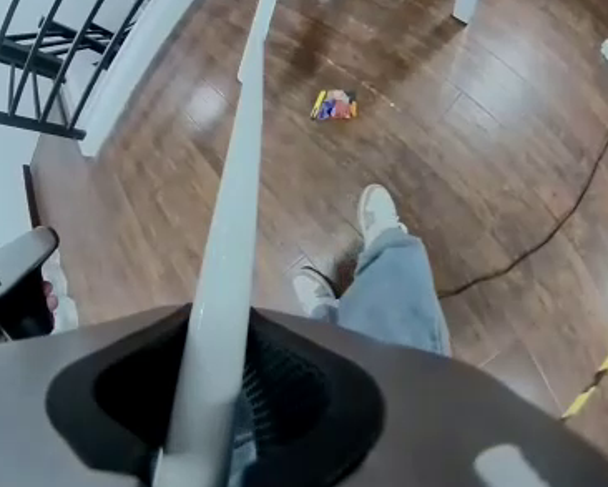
- Work out how far the broom handle @ (240, 180) is from the camera's viewpoint. [centimeters]
- 12.3 centimetres
- Which is the more faraway one, point (75, 191) or point (269, 172)?
- Point (75, 191)
- Depth to point (353, 275), please. [centimeters]
- 78.7 centimetres
- Find the distance between point (120, 143) and the camera. [centimeters]
- 105.7 centimetres
- which of point (173, 218) and point (7, 256) does the camera see from farther away
- Point (173, 218)
- How far into the scene is point (87, 47), counting from the camera, in centimeters?
- 177.9 centimetres
